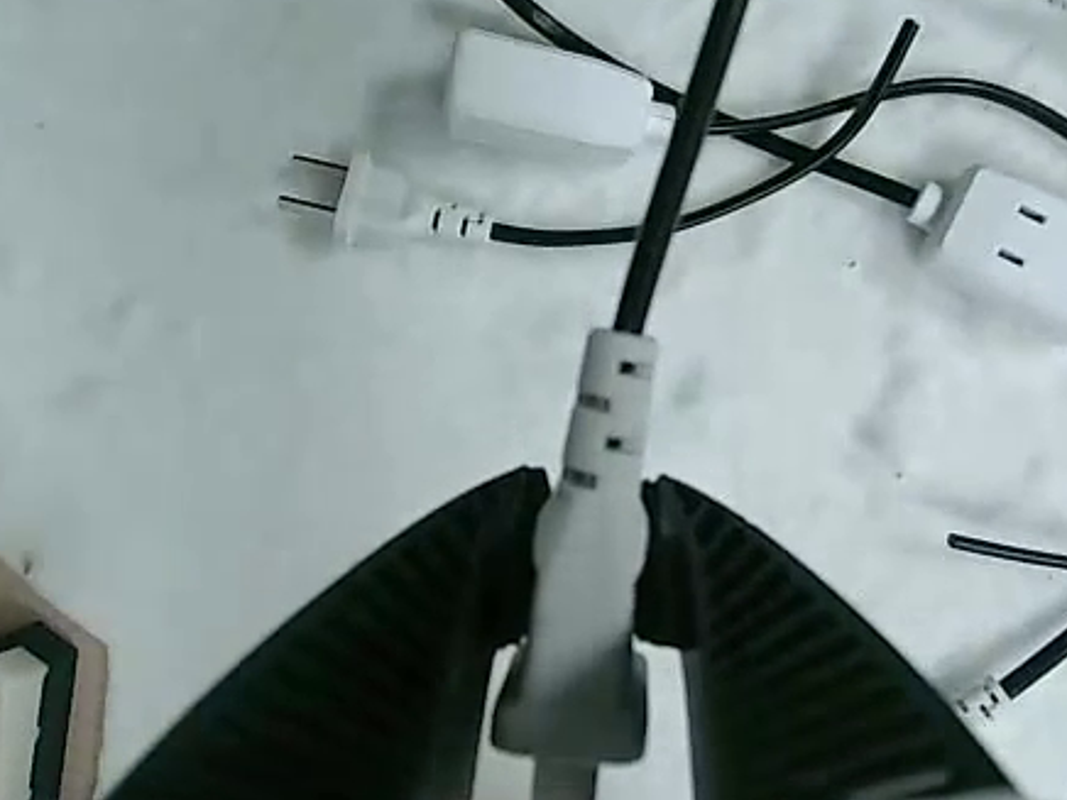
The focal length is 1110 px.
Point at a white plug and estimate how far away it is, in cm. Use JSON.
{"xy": [520, 96], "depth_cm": 26.6}
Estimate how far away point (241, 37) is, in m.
0.30
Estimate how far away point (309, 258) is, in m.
0.30
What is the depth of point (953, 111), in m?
0.30
